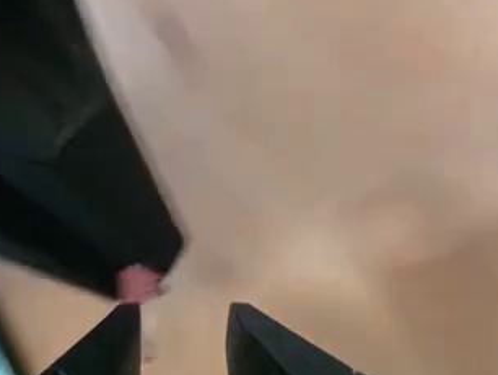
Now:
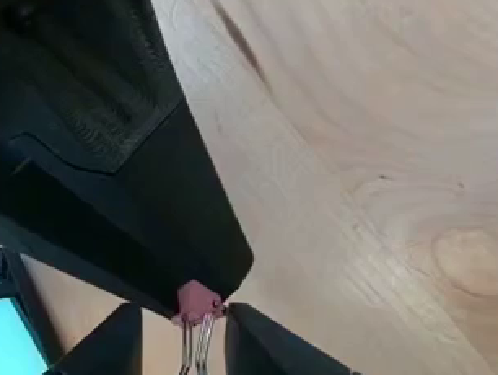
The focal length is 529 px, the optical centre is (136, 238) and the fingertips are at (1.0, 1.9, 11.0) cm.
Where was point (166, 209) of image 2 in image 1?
[100, 198]
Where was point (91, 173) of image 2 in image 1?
[29, 164]
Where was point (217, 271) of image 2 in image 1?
[152, 252]
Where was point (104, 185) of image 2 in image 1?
[41, 175]
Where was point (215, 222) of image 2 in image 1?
[149, 206]
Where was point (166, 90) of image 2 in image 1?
[94, 83]
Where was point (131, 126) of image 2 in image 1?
[63, 117]
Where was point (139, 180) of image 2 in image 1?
[74, 168]
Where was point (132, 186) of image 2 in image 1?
[68, 175]
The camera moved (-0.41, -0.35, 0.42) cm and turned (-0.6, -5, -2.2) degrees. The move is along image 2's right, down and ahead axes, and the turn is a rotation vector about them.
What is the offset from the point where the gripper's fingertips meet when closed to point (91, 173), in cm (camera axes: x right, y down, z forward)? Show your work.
In image 1: (29, 164)
Lens distortion: small
Without the rotation = (29, 164) rotated by (0.6, 5, 2.2) degrees = (79, 156)
Parallax in y = 156 − 173 = -17 px
Pixels from centre = 156 − 238 = -82 px
Depth = (focal length × move down − pixels from centre × move ahead) / parallax = (529 × (-0.35) − (-82) × 0.42) / (-17) = (-185.15 − (-34.44)) / (-17) = -150.71 / (-17) = 8.9 cm
Right of the camera = (x − centre x) × depth / focal length = (91 − 136) × 8.9 / 529 = -0.8 cm
Down from the camera = (y − centre y) × depth / focal length = (173 − 238) × 8.9 / 529 = -1.1 cm
Offset = (right, down, depth) − fingertips = (-0.8, -1.1, 8.9) − (1.0, 1.9, 11.0) = (-1.8, -3.0, -2.1) cm
Is that point where the fingertips would close? no
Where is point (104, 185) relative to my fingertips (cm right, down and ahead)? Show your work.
In image 1: (41, 175)
Lens distortion: small, but the shift is too small to rely on once the turn is undone
Depth ≈ 9.5 cm
Right of the camera = (x − centre x) × depth / focal length = (104 − 136) × 9.5 / 529 = -0.6 cm
Down from the camera = (y − centre y) × depth / focal length = (185 − 238) × 9.5 / 529 = -1.0 cm
Offset = (right, down, depth) − fingertips = (-0.6, -1.0, 9.5) − (1.0, 1.9, 11.0) = (-1.6, -2.9, -1.5) cm
Is that point where the fingertips would close? no
